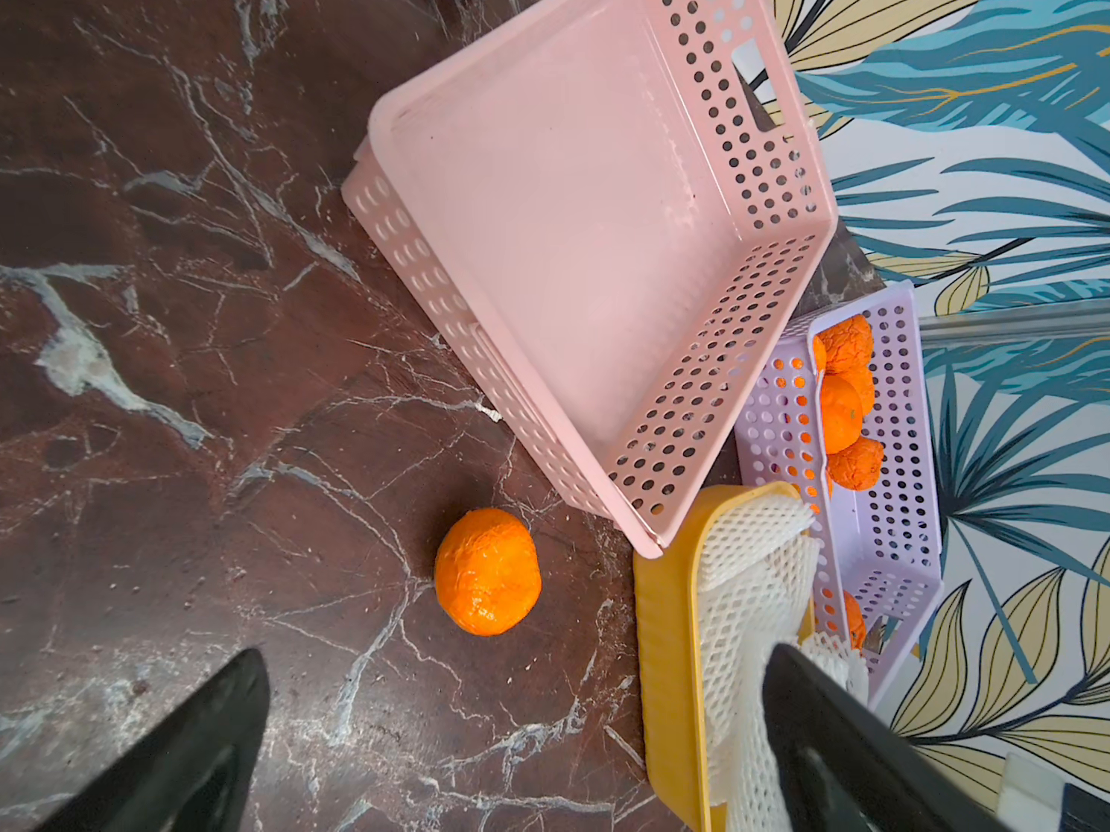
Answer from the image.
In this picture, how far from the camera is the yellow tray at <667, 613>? I'd estimate 0.350 meters.
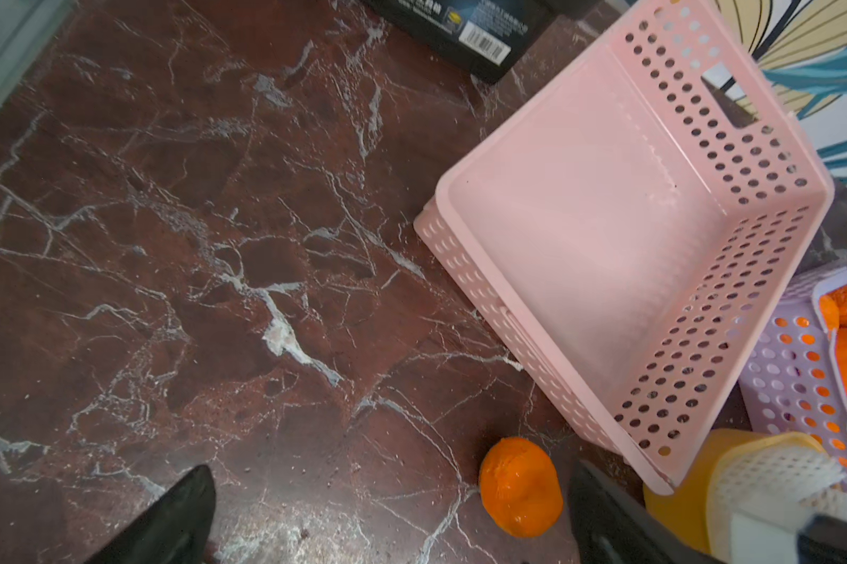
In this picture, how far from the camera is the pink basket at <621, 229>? I'd estimate 0.364 meters.
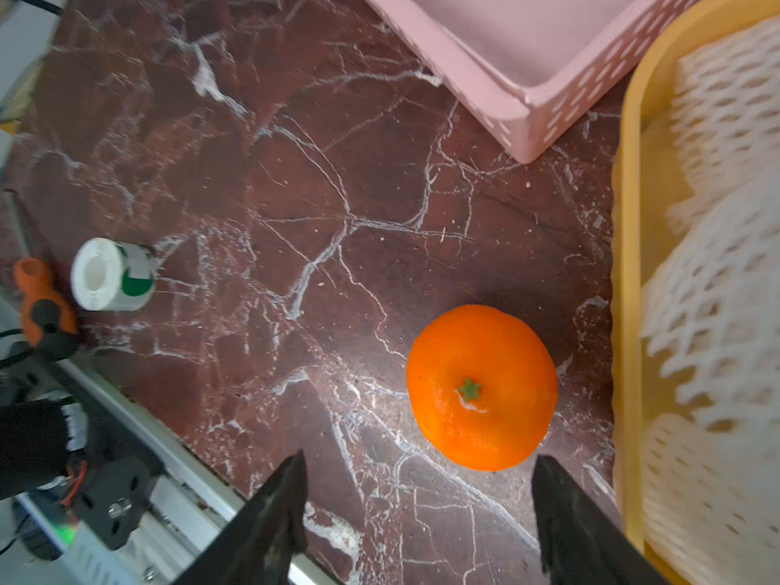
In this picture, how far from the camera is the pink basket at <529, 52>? I'd estimate 0.208 meters.
